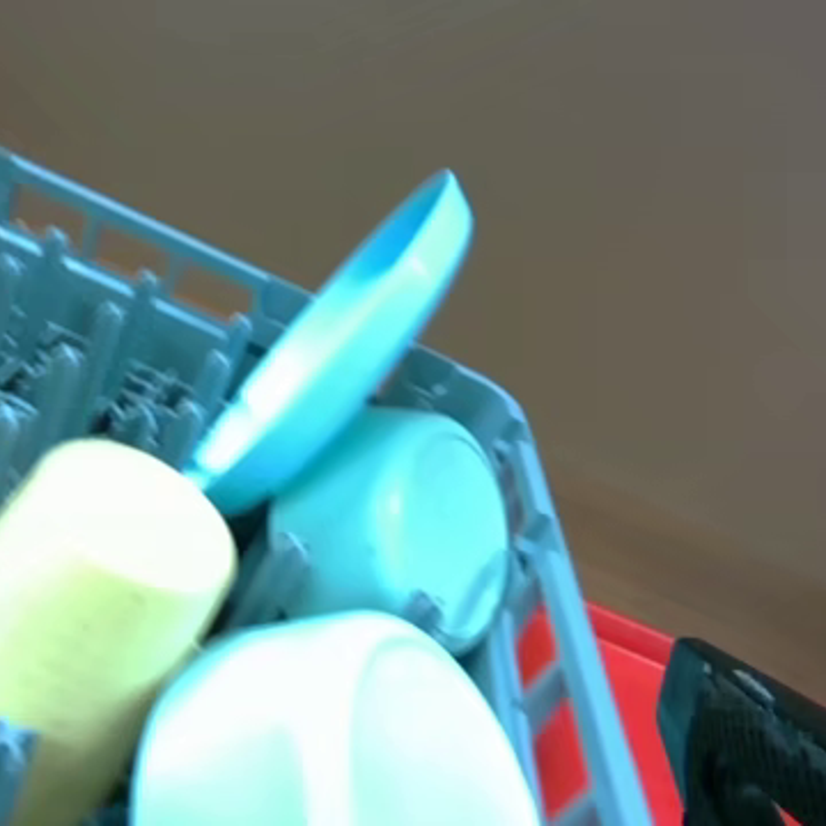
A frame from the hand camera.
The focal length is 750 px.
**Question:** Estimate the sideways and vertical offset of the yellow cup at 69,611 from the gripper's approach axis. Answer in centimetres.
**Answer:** 5.4 centimetres to the left, then 4.6 centimetres down

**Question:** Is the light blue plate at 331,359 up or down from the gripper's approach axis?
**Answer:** down

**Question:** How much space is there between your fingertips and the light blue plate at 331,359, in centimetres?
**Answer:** ~16.9 centimetres

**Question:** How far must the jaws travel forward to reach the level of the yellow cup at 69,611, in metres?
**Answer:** ~0.065 metres

